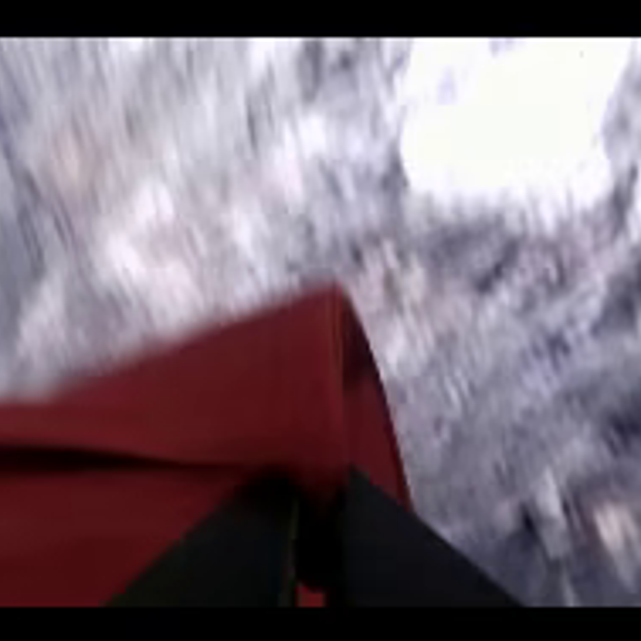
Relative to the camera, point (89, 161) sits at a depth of 25.8 centimeters.
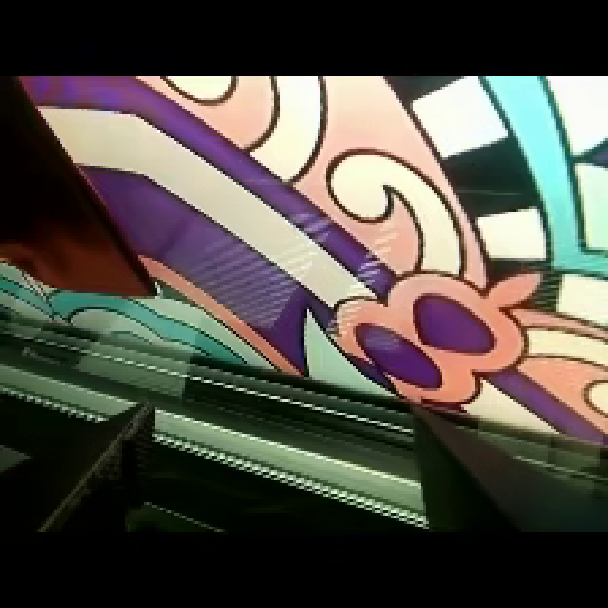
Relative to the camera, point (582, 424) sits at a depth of 18.8 centimeters.
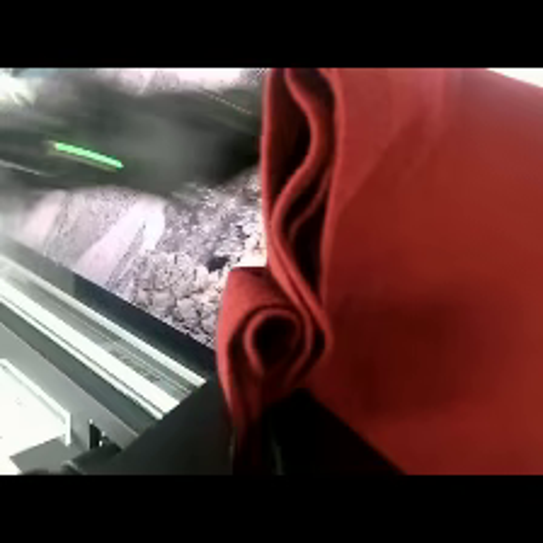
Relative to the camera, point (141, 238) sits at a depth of 61.6 centimeters.
